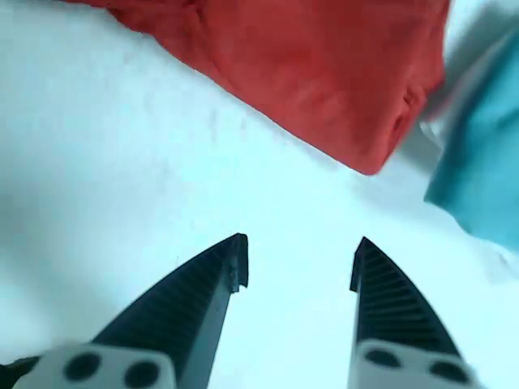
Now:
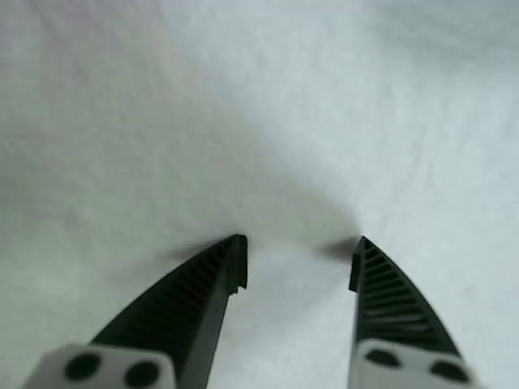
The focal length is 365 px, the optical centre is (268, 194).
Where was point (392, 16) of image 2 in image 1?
[365, 183]
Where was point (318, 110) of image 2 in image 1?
[320, 212]
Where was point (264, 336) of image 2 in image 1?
[260, 305]
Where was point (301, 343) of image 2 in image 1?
[276, 314]
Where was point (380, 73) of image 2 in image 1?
[353, 205]
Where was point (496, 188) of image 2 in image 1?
hidden
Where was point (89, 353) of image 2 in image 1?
on the gripper
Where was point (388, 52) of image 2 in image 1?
[359, 197]
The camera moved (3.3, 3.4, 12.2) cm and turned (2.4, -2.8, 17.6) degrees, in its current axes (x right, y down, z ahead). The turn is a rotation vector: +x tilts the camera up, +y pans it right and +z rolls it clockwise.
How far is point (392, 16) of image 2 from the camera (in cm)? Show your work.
In image 1: (365, 183)
Lens distortion: small
Corrected for the turn = (365, 183) rotated by (-2.4, 2.8, -17.6) degrees = (378, 166)
Disparity in y = 166 - 16 = 150 px
Pixels from centre = 166 - 194 = -28 px
Depth = (focal length · move down - pixels from centre · move ahead) / disparity = (365 · 3.4 - (-28) · 12.2) / 150 = (1241 - (-341.6)) / 150 = 1582.6 / 150 = 10.6 cm
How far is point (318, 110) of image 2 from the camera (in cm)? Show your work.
In image 1: (320, 212)
Lens distortion: small
Corrected for the turn = (320, 212) rotated by (-2.4, 2.8, -17.6) degrees = (344, 208)
Disparity in y = 208 - 110 = 98 px
Pixels from centre = 208 - 194 = 14 px
Depth = (focal length · move down - pixels from centre · move ahead) / disparity = (365 · 3.4 - 14 · 12.2) / 98 = (1241 - 170.8) / 98 = 1070.2 / 98 = 10.9 cm
